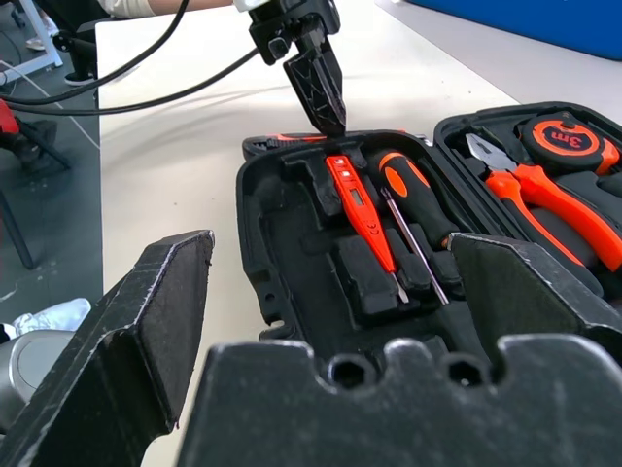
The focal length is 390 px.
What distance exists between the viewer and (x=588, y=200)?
0.240 metres

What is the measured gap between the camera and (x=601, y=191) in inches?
9.64

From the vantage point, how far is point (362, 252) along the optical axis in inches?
8.57

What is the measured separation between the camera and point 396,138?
0.943 ft

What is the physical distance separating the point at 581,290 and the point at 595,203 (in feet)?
0.719

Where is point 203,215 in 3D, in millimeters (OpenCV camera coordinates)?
(-74, -11, 273)

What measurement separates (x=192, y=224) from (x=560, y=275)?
0.235 m

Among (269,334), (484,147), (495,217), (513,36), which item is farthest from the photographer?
(513,36)

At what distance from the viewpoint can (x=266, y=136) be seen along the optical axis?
12.32 inches

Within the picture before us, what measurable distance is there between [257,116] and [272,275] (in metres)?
0.205

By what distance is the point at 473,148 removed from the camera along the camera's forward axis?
28.1 centimetres

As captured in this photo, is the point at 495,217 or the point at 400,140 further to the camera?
the point at 400,140

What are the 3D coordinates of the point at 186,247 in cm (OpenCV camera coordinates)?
(-2.6, 0.4, 8.2)

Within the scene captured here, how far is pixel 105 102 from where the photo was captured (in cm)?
38.5

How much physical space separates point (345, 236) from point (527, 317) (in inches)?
6.95

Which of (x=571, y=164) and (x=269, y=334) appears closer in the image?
(x=269, y=334)

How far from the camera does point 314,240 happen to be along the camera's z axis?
24.5 centimetres

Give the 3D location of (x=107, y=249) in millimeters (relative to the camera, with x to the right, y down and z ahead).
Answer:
(-133, 13, 255)

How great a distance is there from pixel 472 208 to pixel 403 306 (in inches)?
3.05

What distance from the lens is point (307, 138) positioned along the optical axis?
30.6cm

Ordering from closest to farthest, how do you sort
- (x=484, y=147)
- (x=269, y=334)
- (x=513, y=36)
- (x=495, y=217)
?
(x=269, y=334), (x=495, y=217), (x=484, y=147), (x=513, y=36)

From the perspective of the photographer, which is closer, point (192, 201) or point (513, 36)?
point (192, 201)
